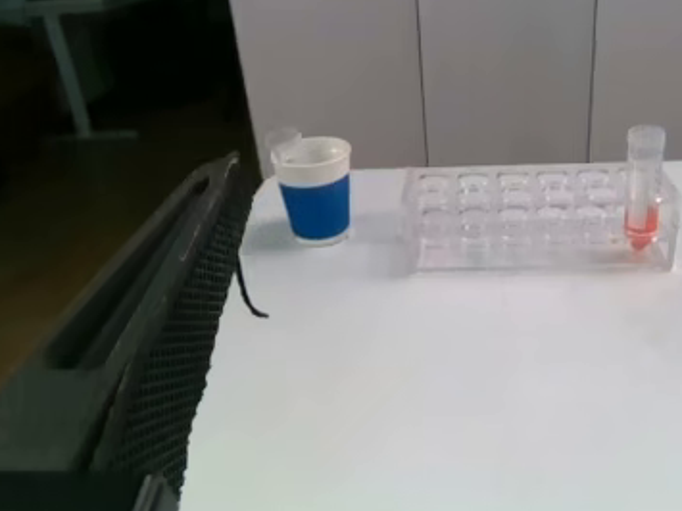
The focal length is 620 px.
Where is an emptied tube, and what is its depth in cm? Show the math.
Location: (646, 135)
Edges: (642, 248), (645, 126)
Apparent size = √((645 − 642)² + (248 − 126)²) = 122 px
Physical size ≈ 10.8 cm
Depth = focal length × physical size / apparent size = 620 × 10.8 / 122 = 54.9 cm
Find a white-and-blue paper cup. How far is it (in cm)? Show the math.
Location: (310, 160)
Edges: (311, 137), (311, 243)
Apparent size = 243 − 137 = 106 px
Physical size ≈ 10.6 cm
Depth = focal length × physical size / apparent size = 620 × 10.6 / 106 = 62.0 cm
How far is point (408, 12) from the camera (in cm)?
136.9
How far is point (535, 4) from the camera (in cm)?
137.4
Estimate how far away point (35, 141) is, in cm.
322.7
